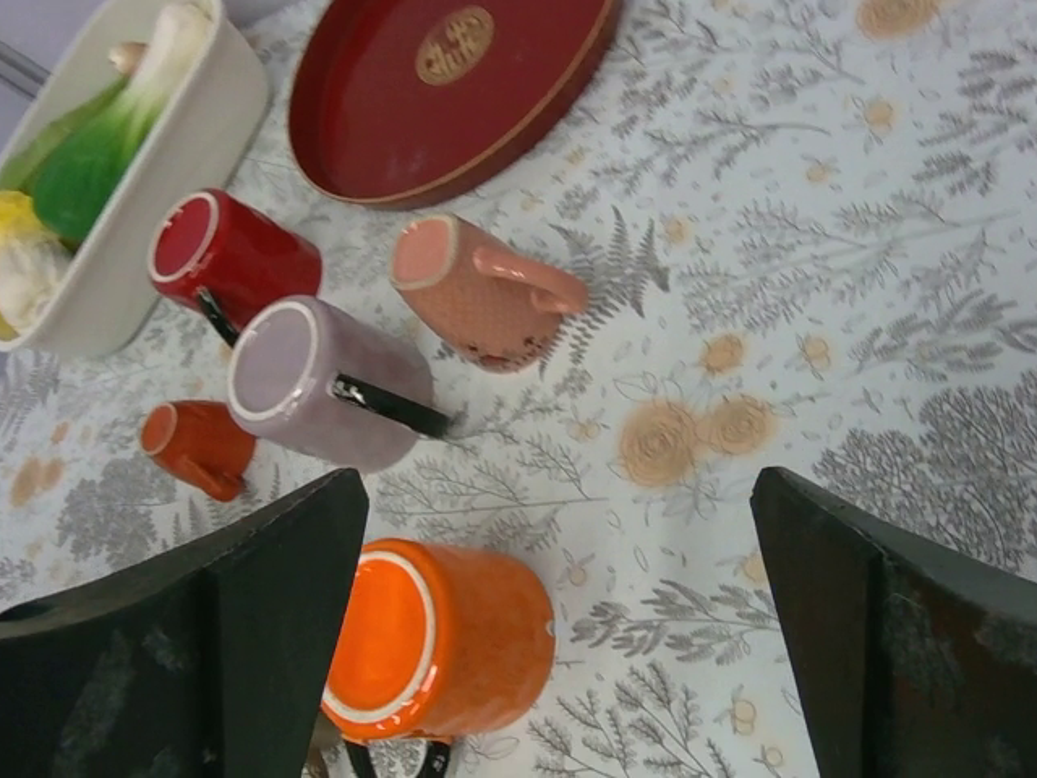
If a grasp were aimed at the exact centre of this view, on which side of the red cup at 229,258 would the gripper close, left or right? right
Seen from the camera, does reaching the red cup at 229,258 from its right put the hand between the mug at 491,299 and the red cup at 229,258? yes
